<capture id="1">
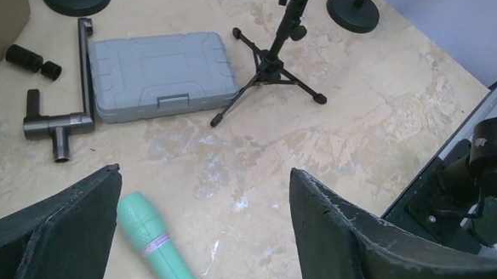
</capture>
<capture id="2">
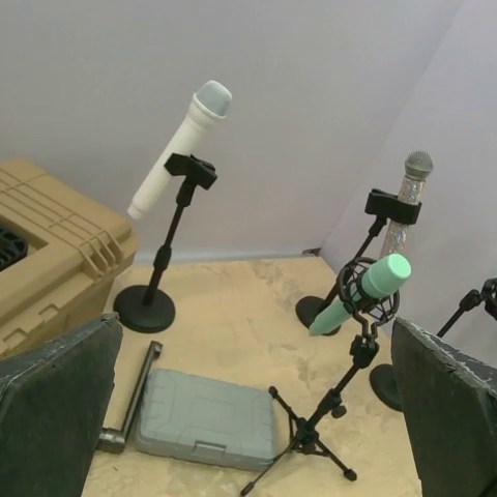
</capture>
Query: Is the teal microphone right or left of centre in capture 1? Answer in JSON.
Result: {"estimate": "left"}
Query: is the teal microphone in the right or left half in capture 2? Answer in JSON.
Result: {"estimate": "right"}
